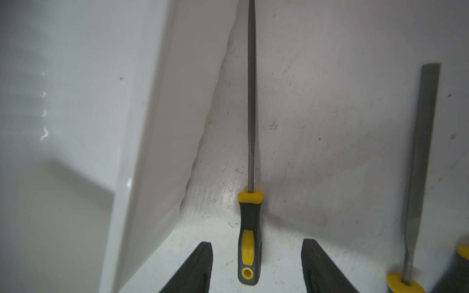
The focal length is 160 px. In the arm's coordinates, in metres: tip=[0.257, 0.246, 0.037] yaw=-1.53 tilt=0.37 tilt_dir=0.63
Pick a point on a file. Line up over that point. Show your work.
File: pixel (250, 221)
Where the gripper would land: (245, 227)
Gap right in the image ≈ 0.003 m
Gap up in the image ≈ 0.004 m
Image right, in the arm's axes = (cos(yaw), sin(yaw)) = (cos(-1.53), sin(-1.53)) = (0.041, -0.999)
Image up, in the arm's axes = (-sin(yaw), cos(yaw)) = (0.999, 0.041)
Move = gap right · image right + gap up · image up = 0.003 · (0.041, -0.999) + 0.004 · (0.999, 0.041) = (0.004, -0.003) m
Goal = tip + move = (0.257, 0.246) + (0.004, -0.003) = (0.261, 0.243) m
Length of the move = √(0.004² + (-0.003)²) = 0.005 m
Lined up to begin with (within 0.02 m)? 0.005 < 0.02, so yes
